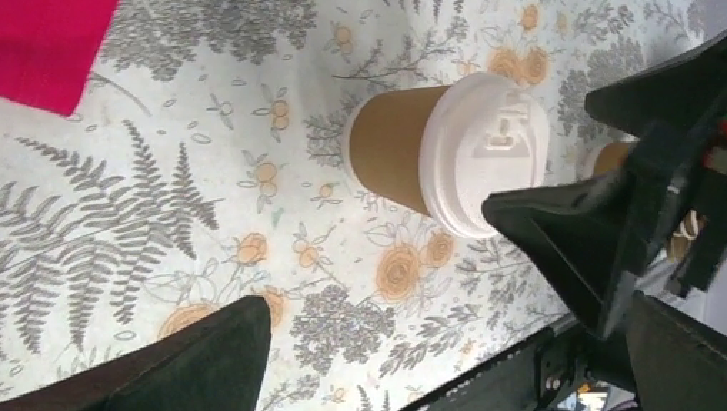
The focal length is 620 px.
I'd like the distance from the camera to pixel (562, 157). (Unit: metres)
Around 0.539m
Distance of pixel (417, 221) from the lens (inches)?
Around 17.3in
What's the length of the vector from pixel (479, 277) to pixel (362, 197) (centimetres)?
Around 14.3cm
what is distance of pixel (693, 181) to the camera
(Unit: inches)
Around 7.1in
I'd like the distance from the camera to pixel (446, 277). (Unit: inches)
Around 18.4in
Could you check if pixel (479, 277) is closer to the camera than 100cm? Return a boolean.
True
